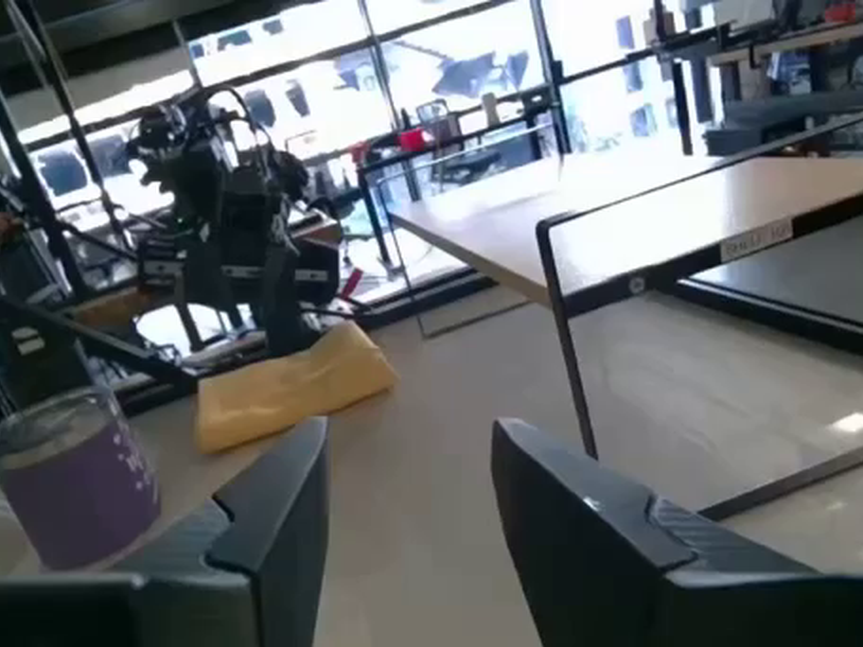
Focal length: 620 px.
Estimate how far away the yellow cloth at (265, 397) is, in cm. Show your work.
Real span: about 18.8 cm
Edge pixels: (198, 425), (380, 350)
Apparent span = sqrt((380 - 198)^2 + (425 - 350)^2) = 197 px
Distance from the camera = focal length * real span / apparent span = 620 * 18.8 / 197 = 59.2 cm
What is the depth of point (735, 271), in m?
0.582
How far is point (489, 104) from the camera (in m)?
4.443
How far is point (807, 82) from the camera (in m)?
3.408
